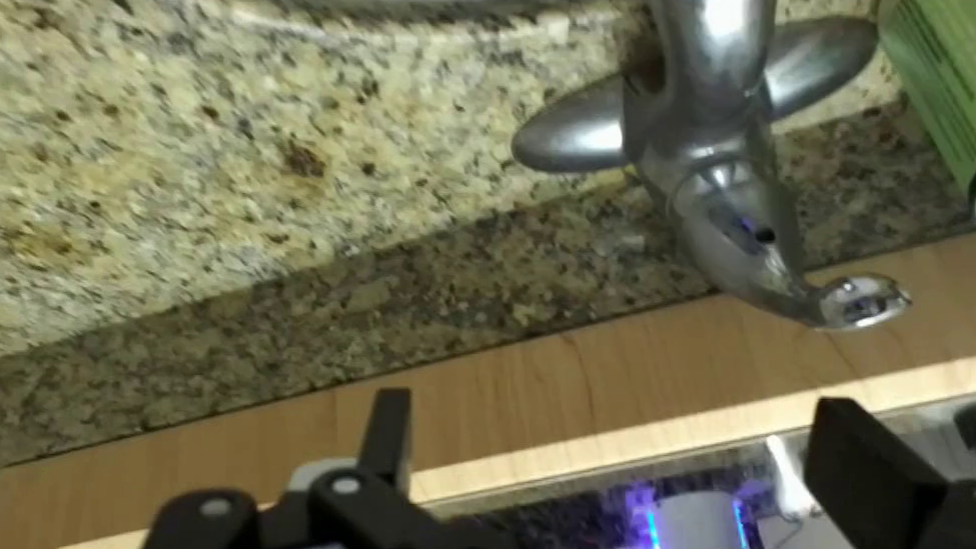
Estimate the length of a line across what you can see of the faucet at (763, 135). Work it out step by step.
Actual span ≈ 11.6 cm
Endpoints: (687, 258), (839, 17)
Span in the image = √((839 - 687)² + (258 - 17)²) = 285 px
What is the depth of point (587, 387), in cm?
32.9
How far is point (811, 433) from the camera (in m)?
0.162
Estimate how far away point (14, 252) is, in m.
0.374
